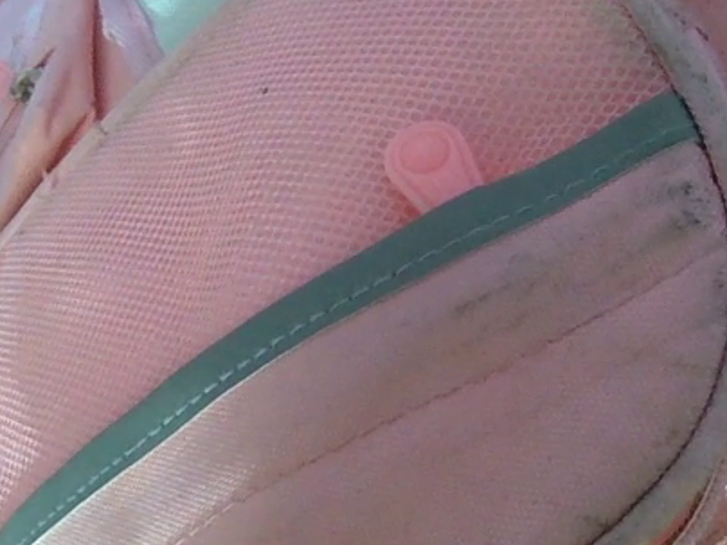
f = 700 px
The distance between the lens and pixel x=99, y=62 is 20.8 centimeters.
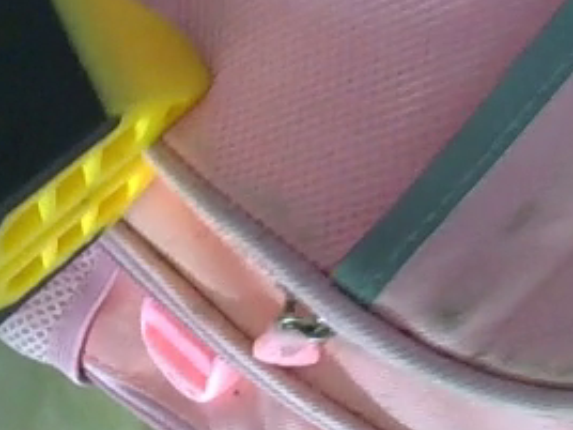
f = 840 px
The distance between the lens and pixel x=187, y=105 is 15.4 centimeters.
